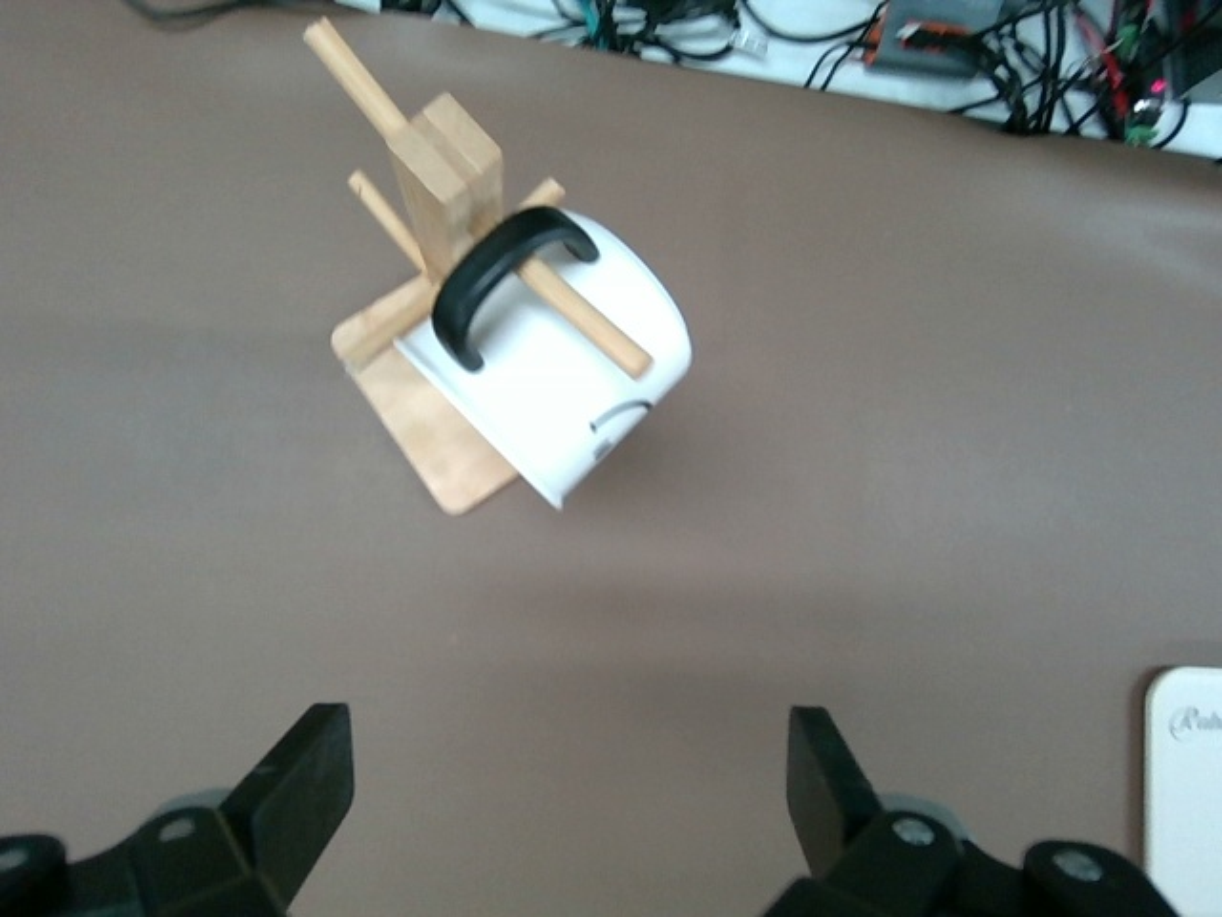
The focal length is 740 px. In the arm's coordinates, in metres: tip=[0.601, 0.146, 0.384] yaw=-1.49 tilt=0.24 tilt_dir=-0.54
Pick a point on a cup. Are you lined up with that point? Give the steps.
Cup: at (573, 373)
Where the gripper would land: (532, 606)
Gap right in the image ≈ 0.010 m
Gap up in the image ≈ 0.108 m
Image right, in the arm's axes = (cos(yaw), sin(yaw)) = (cos(-1.49), sin(-1.49)) = (0.081, -0.997)
Image up, in the arm's axes = (-sin(yaw), cos(yaw)) = (0.997, 0.081)
Move = gap right × image right + gap up × image up = 0.010 × (0.081, -0.997) + 0.108 × (0.997, 0.081) = (0.108, -0.001) m
Target = tip + move = (0.601, 0.146) + (0.108, -0.001) = (0.709, 0.145) m
Distance to move = √(0.108² + (-0.001)²) = 0.108 m
Lined up (within 0.02 m)? 0.108 ≥ 0.02, so no
